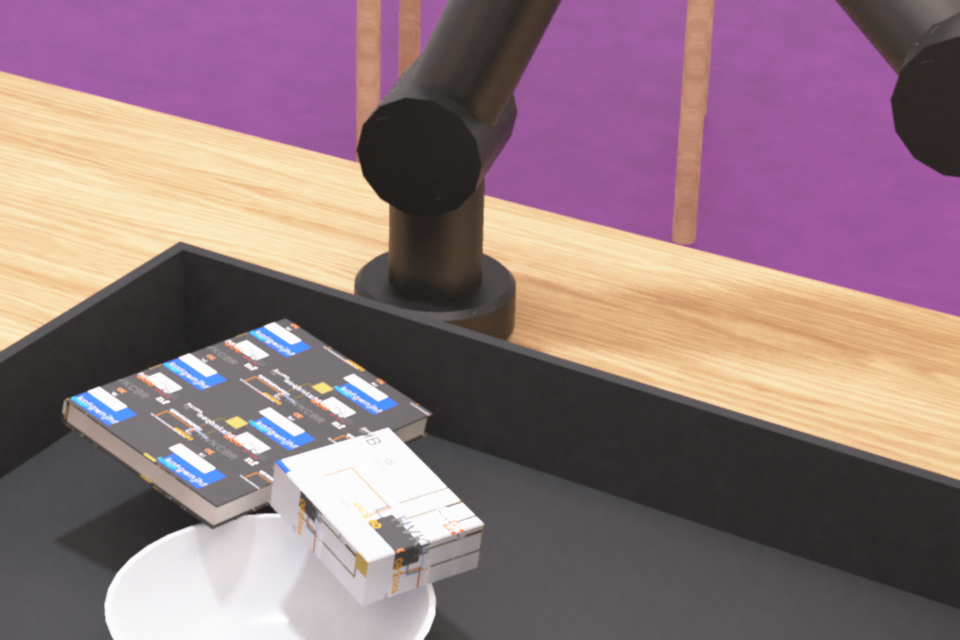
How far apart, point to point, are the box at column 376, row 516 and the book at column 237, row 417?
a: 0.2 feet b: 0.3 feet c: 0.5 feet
c
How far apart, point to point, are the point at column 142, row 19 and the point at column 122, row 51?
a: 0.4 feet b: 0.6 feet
a
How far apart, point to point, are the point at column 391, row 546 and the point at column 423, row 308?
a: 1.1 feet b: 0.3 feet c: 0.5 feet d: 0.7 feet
a
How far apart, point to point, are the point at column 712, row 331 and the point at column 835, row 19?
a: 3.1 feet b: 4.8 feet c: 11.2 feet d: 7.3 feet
d
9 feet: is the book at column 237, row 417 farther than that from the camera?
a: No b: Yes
a
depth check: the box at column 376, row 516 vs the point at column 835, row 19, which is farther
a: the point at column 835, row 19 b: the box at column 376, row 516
a
